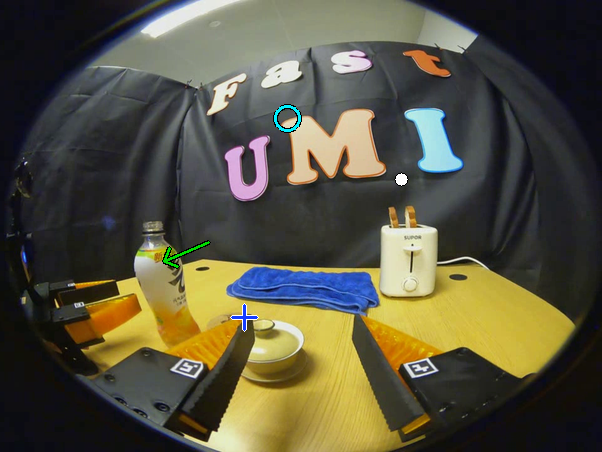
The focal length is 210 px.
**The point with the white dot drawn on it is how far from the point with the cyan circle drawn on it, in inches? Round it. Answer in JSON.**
{"result_in": 24}

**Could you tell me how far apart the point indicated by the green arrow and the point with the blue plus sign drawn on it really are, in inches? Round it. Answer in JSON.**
{"result_in": 5}

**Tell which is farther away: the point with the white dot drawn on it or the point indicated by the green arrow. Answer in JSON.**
{"result": "point with the white dot drawn on it"}

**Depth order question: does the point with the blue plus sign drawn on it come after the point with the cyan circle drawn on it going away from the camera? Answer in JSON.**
{"result": false}

